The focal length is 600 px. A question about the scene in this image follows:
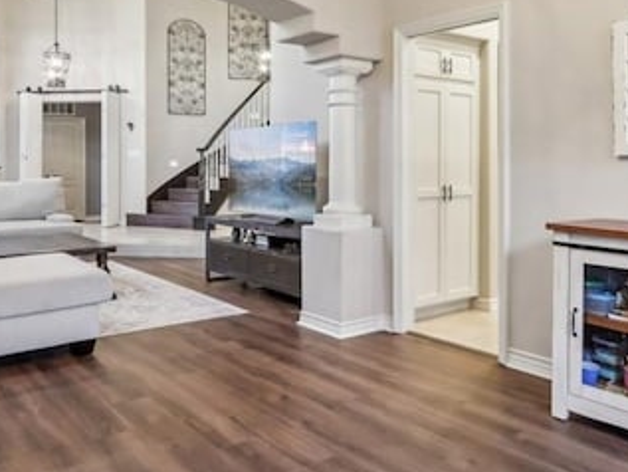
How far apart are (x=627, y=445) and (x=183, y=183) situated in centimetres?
883

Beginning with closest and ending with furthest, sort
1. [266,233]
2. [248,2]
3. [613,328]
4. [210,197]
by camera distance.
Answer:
1. [613,328]
2. [248,2]
3. [266,233]
4. [210,197]

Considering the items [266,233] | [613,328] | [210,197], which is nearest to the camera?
[613,328]

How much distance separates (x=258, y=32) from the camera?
11.1m

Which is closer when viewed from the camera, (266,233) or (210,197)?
(266,233)

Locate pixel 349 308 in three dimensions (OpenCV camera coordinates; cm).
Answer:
(26, 51, 450)

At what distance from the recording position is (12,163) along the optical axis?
10127 millimetres

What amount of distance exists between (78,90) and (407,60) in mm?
7651

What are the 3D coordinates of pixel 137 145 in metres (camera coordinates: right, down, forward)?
(-3.01, -1.56, 10.15)

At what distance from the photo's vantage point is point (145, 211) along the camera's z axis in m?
10.2

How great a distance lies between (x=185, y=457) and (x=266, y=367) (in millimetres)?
1165

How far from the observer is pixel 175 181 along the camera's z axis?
34.9 ft

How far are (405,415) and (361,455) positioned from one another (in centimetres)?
49

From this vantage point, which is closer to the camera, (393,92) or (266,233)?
(393,92)

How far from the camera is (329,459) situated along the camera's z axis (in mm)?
2667

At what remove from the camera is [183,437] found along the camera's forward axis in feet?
9.42

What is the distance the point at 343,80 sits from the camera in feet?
14.8

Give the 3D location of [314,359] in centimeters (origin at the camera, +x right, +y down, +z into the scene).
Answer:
(0, 77, 396)

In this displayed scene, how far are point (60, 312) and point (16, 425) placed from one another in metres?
1.00

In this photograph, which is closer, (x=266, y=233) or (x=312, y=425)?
(x=312, y=425)

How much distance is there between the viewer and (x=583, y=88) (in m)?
3.33

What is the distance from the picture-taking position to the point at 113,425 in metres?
3.00

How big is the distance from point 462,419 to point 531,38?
219 centimetres
